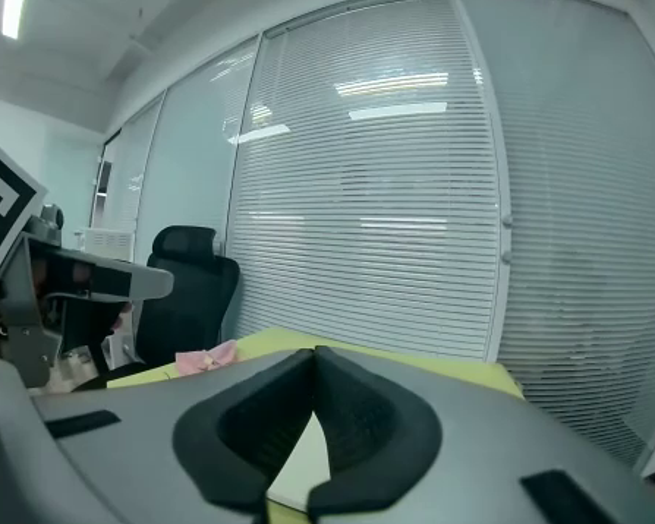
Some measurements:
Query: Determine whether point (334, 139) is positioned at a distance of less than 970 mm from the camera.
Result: Yes
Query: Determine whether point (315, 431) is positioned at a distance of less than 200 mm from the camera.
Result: No
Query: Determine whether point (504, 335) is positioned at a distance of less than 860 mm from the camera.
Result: Yes
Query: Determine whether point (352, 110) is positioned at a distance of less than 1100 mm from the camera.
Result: Yes
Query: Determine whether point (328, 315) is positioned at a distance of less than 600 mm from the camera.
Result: No
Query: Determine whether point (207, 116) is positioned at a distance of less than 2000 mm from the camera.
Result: Yes
